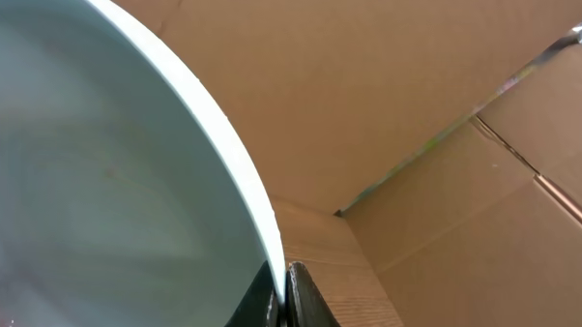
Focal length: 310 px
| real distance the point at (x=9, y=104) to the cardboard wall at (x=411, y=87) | 26.2 inches |
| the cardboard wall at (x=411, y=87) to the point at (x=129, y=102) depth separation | 21.8 inches |
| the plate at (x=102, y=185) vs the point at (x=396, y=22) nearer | the plate at (x=102, y=185) |
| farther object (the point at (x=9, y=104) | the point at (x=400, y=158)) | the point at (x=400, y=158) |
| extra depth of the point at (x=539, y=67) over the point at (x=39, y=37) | 25.7 inches |
